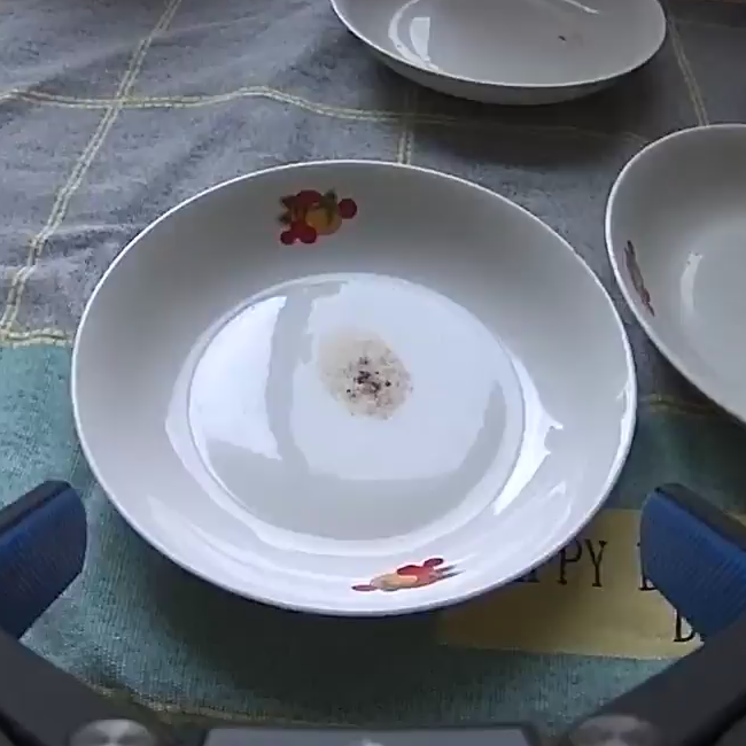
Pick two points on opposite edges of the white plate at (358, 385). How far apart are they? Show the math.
True size ≈ 18.2 cm
Edge pixels: (71, 388), (634, 388)
Apparent size = 634 - 71 = 563 px
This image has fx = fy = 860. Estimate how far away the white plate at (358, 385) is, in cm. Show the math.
Depth = focal length · true size / apparent size = 860 · 18.2 / 563 = 27.8 cm
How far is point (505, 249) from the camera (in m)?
0.320
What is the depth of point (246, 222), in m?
0.327
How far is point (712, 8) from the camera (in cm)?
51.2
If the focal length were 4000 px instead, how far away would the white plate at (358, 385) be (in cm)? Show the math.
Depth = focal length · true size / apparent size = 4000 · 18.2 / 563 = 129.3 cm
